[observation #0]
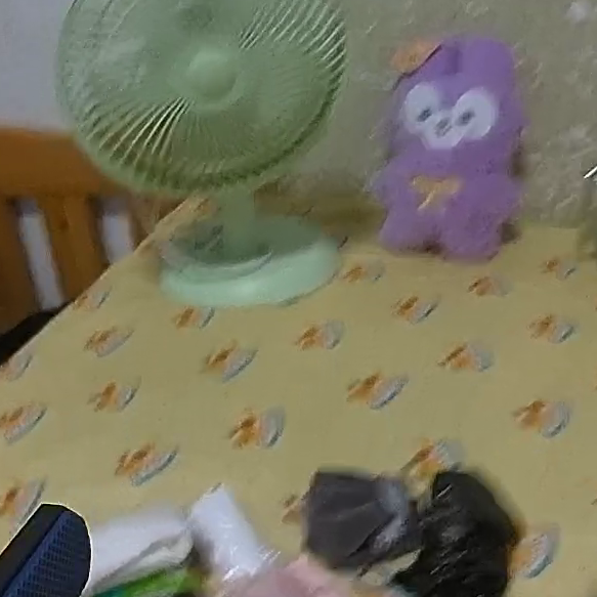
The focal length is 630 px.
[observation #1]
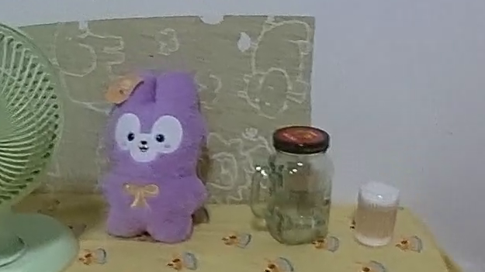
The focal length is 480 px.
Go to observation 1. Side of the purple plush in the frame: left.
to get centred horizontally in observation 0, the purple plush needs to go left.
